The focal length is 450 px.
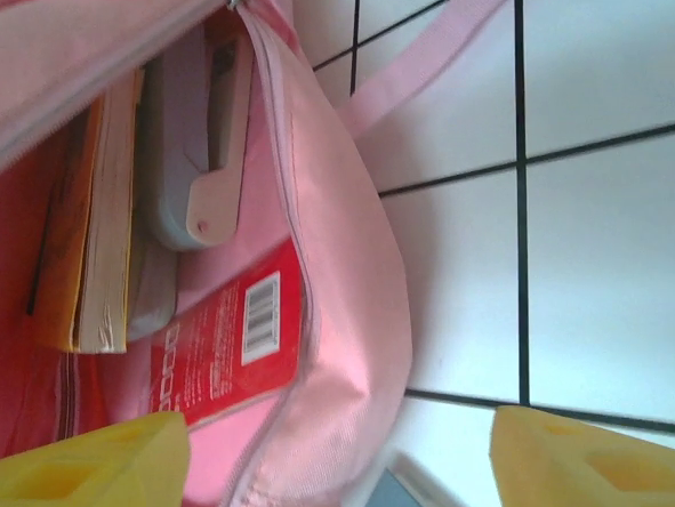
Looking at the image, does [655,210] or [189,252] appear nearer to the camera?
[655,210]

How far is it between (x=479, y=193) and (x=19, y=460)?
18.6 centimetres

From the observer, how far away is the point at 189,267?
0.304 m

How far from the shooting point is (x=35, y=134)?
150 millimetres

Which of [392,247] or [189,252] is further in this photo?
[189,252]

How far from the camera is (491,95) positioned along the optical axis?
8.19 inches

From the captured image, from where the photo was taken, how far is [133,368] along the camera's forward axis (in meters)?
0.329

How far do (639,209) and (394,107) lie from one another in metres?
0.131

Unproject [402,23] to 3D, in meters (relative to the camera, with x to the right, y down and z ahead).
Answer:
(0.036, -0.129, 0.255)

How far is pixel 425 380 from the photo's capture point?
8.01 inches

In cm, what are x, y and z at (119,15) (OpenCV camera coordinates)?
(-8.5, -9.3, 17.6)

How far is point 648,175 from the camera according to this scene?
0.160 m

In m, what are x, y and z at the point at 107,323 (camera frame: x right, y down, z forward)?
(-0.117, 0.036, 0.225)

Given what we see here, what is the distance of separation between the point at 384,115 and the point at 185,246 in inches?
5.58

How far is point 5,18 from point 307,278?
13.7 centimetres

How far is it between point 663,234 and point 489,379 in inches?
3.19

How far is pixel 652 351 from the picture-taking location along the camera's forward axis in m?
0.149

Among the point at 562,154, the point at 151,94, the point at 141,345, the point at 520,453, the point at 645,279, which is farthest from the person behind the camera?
the point at 141,345

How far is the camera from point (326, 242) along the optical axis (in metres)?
0.179

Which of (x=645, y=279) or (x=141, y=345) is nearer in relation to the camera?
(x=645, y=279)

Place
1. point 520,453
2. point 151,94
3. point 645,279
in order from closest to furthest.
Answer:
1. point 520,453
2. point 645,279
3. point 151,94

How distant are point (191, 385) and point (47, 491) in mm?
190

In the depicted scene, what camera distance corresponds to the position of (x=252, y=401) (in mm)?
205
